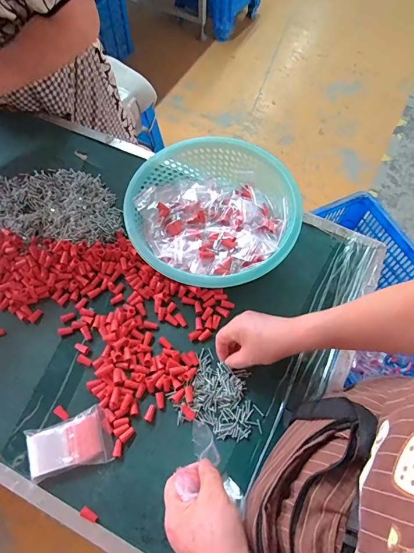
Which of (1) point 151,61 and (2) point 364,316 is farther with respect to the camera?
(1) point 151,61

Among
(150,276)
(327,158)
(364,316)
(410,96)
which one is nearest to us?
(364,316)

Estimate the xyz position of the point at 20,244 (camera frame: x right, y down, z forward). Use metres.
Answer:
(-0.324, -0.056, 0.631)

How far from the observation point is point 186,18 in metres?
2.077

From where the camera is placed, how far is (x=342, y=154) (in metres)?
1.794

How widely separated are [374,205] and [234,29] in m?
1.492

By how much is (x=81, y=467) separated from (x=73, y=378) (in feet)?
0.405

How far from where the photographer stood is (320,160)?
1761 millimetres

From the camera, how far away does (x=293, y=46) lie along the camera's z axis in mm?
2098

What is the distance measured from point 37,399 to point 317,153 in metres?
1.666

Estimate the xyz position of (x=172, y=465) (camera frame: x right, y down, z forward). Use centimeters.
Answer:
(-4.8, 26.2, 50.3)

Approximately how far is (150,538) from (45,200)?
580mm

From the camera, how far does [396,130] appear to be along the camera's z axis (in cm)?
186.0

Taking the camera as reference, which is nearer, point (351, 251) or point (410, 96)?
point (351, 251)

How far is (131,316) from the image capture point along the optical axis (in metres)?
0.584

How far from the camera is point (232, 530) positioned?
333 mm

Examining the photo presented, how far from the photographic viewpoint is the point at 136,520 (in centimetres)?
48.1

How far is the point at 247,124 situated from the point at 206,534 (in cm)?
182.5

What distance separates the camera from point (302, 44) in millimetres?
2095

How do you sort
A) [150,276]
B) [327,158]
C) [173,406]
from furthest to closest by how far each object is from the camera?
[327,158]
[150,276]
[173,406]

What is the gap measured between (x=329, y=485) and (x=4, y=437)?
0.454 meters

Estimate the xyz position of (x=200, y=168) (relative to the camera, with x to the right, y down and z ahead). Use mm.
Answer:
(-12, -201, 676)

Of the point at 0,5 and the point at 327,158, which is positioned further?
the point at 327,158
